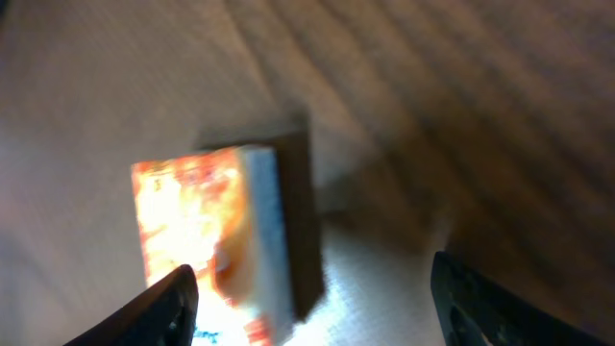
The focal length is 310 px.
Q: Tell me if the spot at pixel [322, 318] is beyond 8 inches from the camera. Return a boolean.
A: False
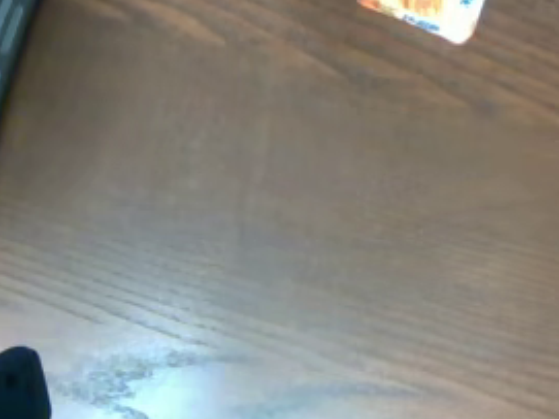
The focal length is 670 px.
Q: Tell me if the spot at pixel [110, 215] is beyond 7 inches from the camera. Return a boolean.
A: True
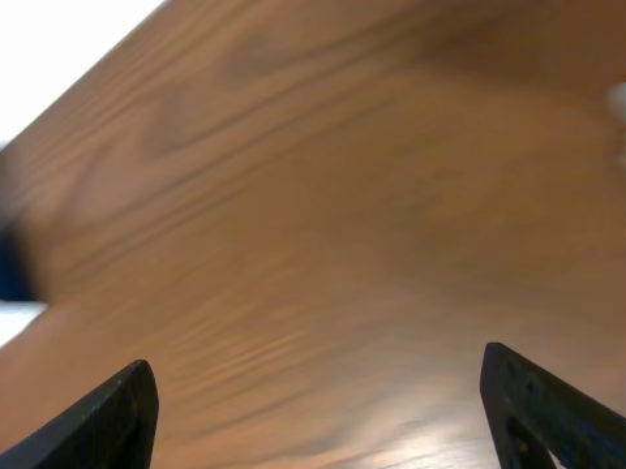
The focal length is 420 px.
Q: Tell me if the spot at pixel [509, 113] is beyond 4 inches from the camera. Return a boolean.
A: True
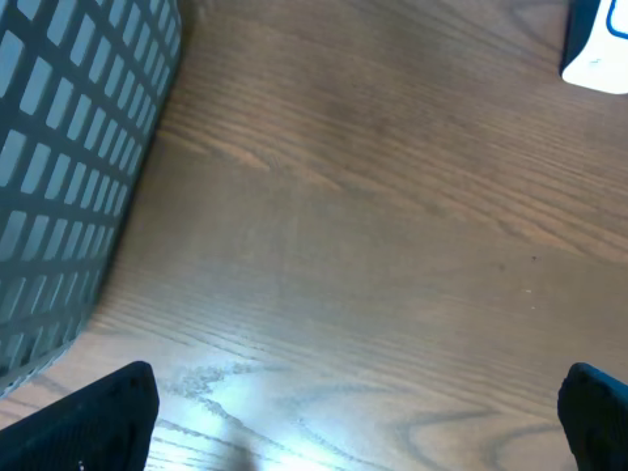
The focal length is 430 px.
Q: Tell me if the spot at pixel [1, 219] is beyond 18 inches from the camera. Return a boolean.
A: False
